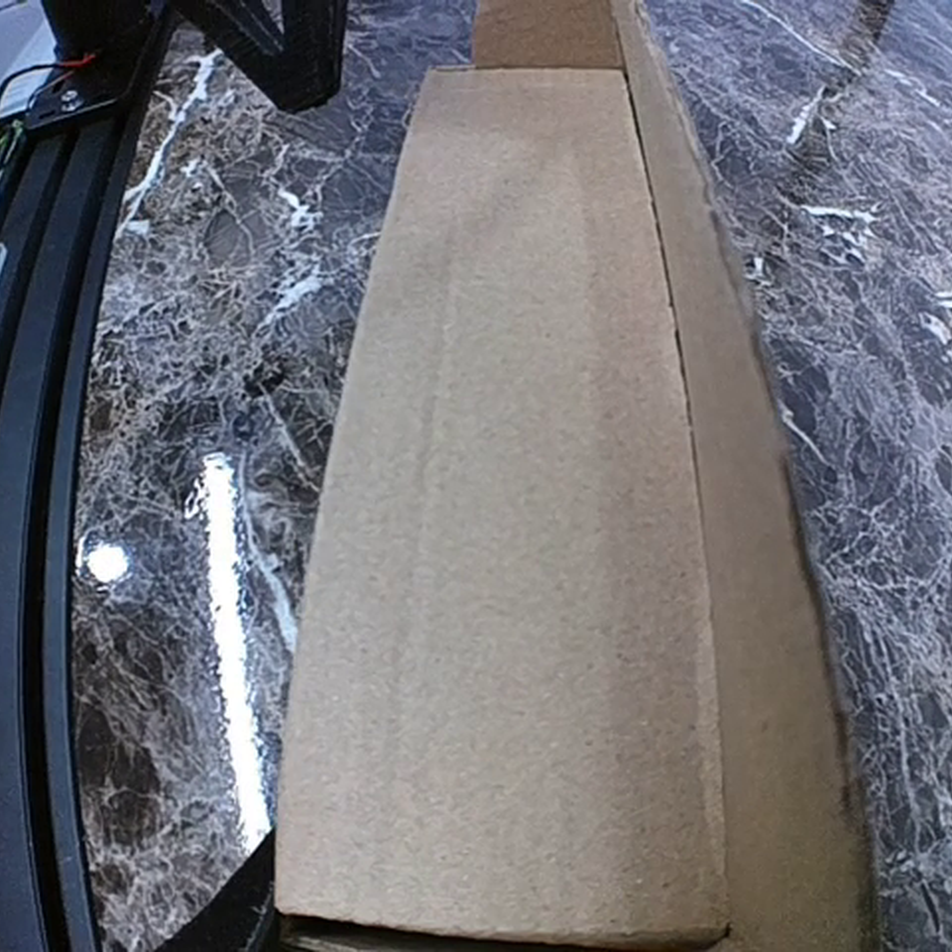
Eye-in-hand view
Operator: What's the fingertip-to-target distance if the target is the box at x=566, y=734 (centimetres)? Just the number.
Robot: 3.8
